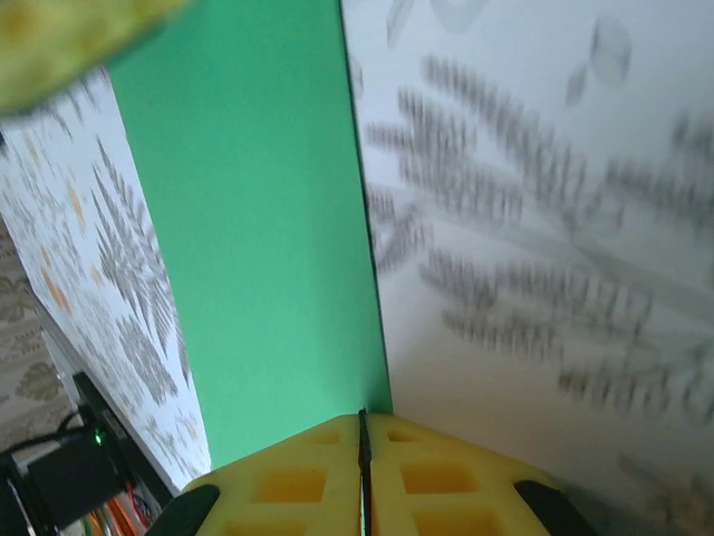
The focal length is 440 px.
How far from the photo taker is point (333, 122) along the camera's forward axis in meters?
0.07

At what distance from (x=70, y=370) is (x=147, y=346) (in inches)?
15.09

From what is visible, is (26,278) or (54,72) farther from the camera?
(26,278)

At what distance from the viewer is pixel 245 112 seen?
0.277ft

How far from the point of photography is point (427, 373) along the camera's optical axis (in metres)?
0.07

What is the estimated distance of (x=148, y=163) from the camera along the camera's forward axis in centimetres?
12.7

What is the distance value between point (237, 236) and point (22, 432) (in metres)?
0.75

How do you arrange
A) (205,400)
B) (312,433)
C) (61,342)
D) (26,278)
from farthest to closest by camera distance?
(26,278)
(61,342)
(205,400)
(312,433)

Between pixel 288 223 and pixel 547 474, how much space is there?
0.06 meters

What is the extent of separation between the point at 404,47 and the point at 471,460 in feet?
0.20

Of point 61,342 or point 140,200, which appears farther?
point 61,342

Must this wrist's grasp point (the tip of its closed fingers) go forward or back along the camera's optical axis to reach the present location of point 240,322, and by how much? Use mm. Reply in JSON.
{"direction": "forward", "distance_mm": 28}

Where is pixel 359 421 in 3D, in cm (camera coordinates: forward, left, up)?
(8.4, 0.0, -3.0)

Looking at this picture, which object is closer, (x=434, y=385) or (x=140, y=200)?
(x=434, y=385)

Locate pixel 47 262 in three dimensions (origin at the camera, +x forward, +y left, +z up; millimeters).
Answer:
(346, 251, 4)

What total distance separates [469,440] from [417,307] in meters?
0.03

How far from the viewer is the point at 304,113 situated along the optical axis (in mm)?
73

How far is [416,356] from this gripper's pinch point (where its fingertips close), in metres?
0.03

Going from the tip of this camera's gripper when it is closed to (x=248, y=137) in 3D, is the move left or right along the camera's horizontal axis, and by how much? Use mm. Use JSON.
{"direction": "left", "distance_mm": 24}

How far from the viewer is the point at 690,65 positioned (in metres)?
0.04

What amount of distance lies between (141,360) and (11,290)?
18.95 inches

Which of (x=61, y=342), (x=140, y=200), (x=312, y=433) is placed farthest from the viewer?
(x=61, y=342)

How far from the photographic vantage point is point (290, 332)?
0.338ft

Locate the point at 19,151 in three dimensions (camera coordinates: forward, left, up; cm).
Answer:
(26.2, 20.8, 7.1)

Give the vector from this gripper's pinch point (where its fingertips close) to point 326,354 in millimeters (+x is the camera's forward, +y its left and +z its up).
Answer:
(2, 9, 17)

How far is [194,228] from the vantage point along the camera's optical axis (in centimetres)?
12.0

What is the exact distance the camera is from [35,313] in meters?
0.60
